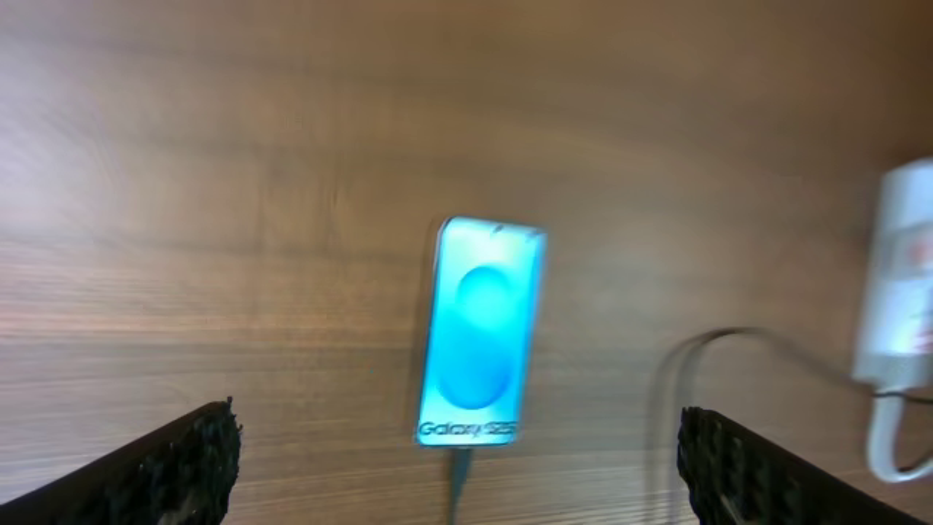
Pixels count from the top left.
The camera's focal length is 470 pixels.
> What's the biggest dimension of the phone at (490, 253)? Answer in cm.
Approx. 14.7 cm.
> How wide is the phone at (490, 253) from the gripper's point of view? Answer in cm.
Approx. 7.1 cm.
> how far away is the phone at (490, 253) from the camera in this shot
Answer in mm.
Approx. 301 mm.
